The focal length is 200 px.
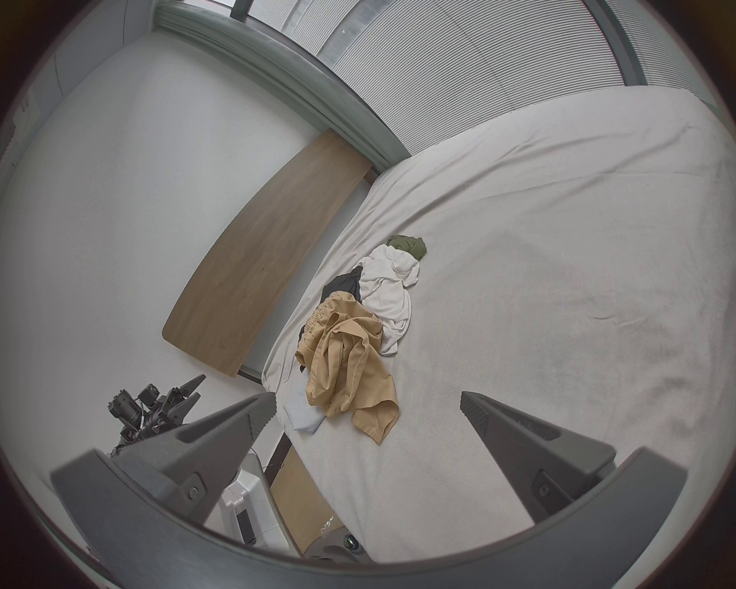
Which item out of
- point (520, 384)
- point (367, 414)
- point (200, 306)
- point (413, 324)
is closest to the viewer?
point (520, 384)

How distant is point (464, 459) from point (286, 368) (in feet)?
2.116

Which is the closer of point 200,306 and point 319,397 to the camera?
point 319,397

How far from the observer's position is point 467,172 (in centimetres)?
52.9

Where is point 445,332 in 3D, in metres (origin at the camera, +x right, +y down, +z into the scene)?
(0.136, 0.064, 0.331)

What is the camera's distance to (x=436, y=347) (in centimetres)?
32.8

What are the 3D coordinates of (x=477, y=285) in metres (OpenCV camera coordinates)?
(0.197, -0.018, 0.327)

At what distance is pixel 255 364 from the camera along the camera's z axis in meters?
0.869

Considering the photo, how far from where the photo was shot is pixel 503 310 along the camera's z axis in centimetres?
27.1

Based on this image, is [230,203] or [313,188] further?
[313,188]

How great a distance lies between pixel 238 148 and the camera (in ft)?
2.655

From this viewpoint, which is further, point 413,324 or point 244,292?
point 244,292

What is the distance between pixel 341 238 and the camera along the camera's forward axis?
0.961m

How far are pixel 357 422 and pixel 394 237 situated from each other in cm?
51.5

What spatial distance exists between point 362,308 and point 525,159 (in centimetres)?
58.2

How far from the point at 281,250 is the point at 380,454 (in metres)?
0.912

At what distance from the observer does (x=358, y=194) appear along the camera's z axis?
126.0 centimetres

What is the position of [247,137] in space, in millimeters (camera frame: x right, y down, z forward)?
(-682, -897, 829)

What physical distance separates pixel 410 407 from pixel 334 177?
1207 millimetres

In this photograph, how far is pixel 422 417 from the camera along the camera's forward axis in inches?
10.79

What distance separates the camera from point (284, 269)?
92.0cm

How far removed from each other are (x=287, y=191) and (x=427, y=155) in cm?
74.9

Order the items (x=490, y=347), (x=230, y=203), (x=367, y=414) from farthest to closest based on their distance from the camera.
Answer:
(x=230, y=203)
(x=367, y=414)
(x=490, y=347)
